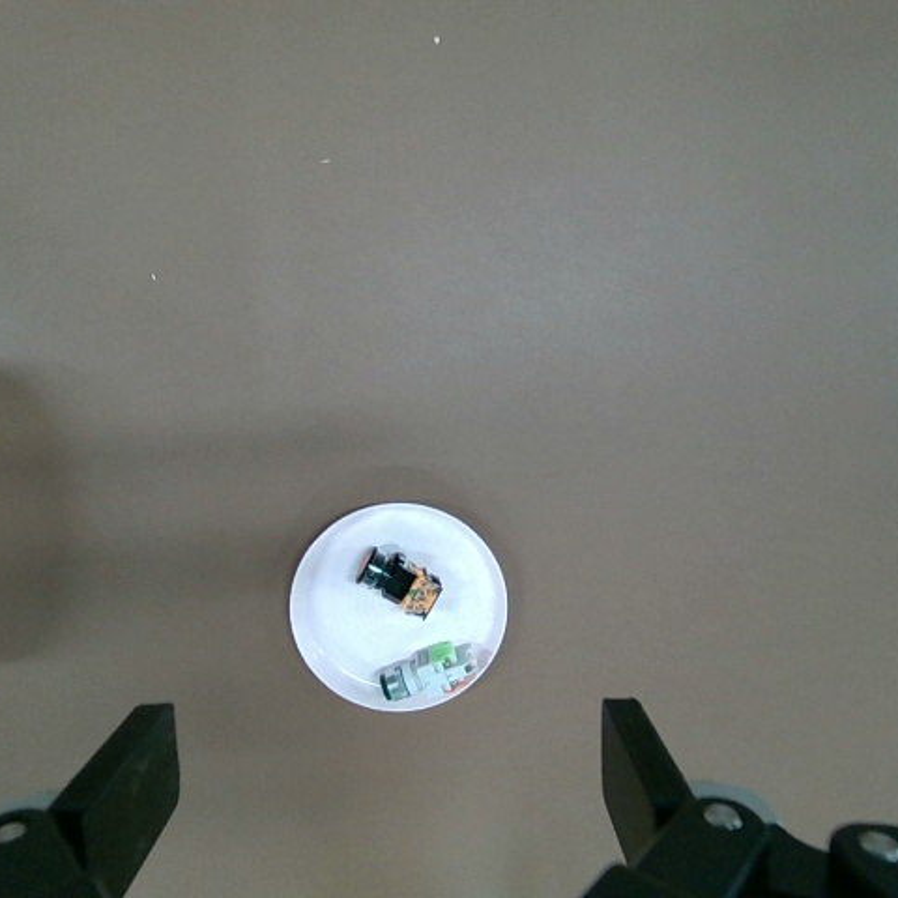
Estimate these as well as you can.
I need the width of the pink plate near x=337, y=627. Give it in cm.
18.7 cm.
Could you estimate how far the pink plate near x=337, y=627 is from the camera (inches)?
24.7 in.
